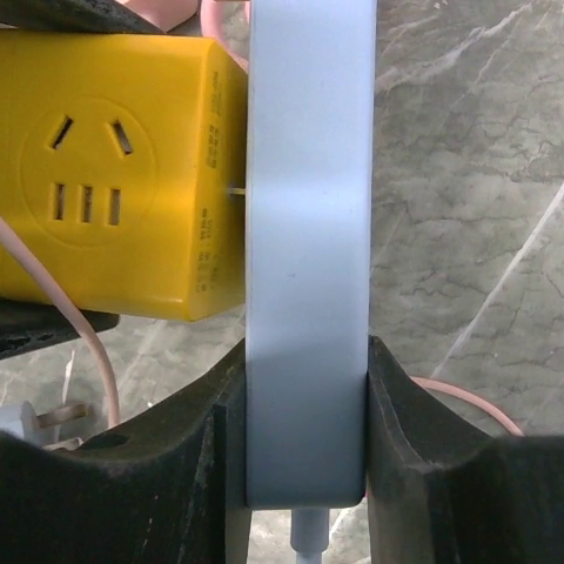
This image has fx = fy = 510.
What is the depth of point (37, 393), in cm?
22.7
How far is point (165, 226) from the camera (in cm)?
10.6
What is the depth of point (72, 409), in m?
0.218
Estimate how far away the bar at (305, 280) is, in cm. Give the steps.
True size ≈ 2.6 cm
Edges: (247, 280), (370, 282)
Size in the image = √((370 - 247)² + (282 - 280)²) = 123 px
Depth = focal length × true size / size in the image = 510 × 2.6 / 123 = 10.8 cm
